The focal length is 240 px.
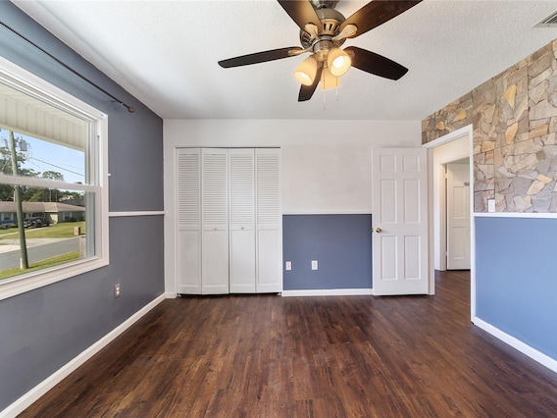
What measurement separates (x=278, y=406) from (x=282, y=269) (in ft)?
6.29

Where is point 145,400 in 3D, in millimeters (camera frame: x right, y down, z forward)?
(-850, 1234, 1595)

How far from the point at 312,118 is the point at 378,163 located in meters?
1.10

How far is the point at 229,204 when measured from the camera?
134 inches

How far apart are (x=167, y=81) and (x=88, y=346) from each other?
243 cm

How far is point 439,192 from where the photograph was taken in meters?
4.54

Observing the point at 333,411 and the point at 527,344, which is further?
the point at 527,344

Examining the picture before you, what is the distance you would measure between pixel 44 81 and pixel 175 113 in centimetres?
154

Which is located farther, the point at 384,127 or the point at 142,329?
the point at 384,127

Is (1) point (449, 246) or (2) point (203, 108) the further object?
(1) point (449, 246)

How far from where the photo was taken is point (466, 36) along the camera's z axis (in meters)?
1.67

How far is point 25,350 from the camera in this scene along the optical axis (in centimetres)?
157

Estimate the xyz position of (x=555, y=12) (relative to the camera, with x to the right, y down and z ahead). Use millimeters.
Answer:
(1731, -1227, 1435)

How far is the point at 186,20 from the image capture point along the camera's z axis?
62.4 inches

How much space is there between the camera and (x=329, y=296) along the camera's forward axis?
10.9 ft

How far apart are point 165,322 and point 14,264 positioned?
1.46 meters

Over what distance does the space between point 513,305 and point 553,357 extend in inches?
16.2

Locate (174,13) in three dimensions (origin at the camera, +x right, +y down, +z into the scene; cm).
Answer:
(-64, -121, 153)

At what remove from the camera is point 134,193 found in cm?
275

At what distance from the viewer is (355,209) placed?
3381 mm

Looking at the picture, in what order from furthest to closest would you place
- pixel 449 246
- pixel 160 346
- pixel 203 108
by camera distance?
pixel 449 246 → pixel 203 108 → pixel 160 346

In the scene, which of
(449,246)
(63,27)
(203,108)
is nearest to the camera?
(63,27)

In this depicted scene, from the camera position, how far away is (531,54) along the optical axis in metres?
1.85
